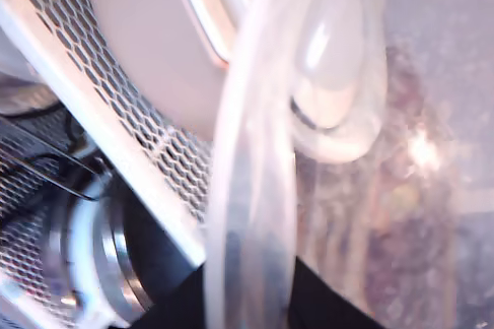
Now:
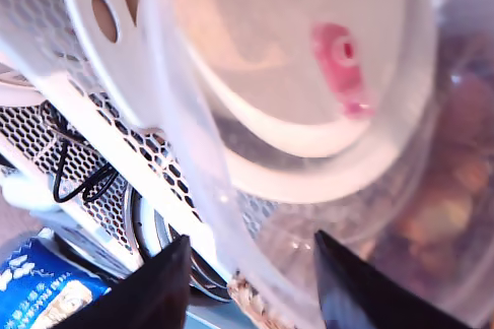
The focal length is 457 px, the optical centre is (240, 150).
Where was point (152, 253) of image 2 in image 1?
[89, 293]
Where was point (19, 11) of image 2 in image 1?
out of view
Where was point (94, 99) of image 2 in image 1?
[92, 80]
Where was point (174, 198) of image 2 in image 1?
[167, 191]
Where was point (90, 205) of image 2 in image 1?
[0, 255]
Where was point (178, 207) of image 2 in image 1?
[169, 201]
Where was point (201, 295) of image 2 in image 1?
out of view
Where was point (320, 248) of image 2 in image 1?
on the gripper
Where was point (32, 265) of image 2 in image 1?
out of view
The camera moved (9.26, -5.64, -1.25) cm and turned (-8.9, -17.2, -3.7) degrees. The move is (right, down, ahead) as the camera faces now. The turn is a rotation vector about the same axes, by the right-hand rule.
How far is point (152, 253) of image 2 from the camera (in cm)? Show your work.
Same point in image 1: (89, 293)
Lens distortion: small
With the camera's turn undone = (89, 293) rotated by (8.9, 17.2, 3.7) degrees = (228, 208)
Parallax in x = 228 − 152 = 76 px
Pixels from centre = 228 − 240 = -12 px
Depth = (focal length × move right − pixels from centre × move ahead) / parallax = (457 × 9.26 − (-12) × (-1.25)) / 76 = (4231.82 − 15) / 76 = 4216.82 / 76 = 55.5 cm
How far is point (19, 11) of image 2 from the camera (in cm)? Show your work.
Same point in image 1: out of view, so can't triangulate
Estimated depth ≈ 26.6 cm
